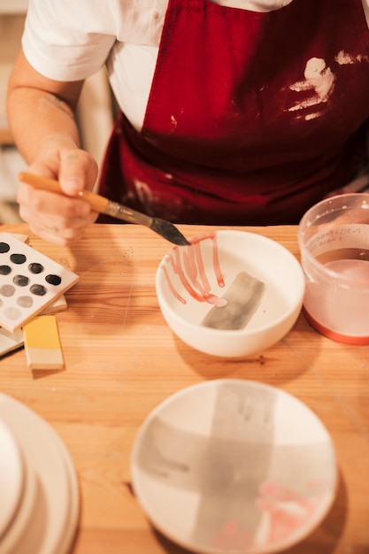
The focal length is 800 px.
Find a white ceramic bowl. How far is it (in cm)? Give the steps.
Pixel: (232, 285)
Edges: (157, 292), (303, 292)
Apparent size = 303 - 157 = 146 px
Actual size ~ 14.4 cm
Distance = focal length * actual size / apparent size = 800 * 14.4 / 146 = 78.9 cm
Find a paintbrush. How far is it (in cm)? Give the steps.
Pixel: (110, 209)
Edges: (19, 173), (189, 242)
Apparent size = sqrt((189 - 19)**2 + (242 - 173)**2) = 183 px
Actual size ~ 17.6 cm
Distance = focal length * actual size / apparent size = 800 * 17.6 / 183 = 76.9 cm
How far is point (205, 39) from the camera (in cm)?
83.2
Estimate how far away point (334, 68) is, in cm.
85.8
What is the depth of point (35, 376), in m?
0.746
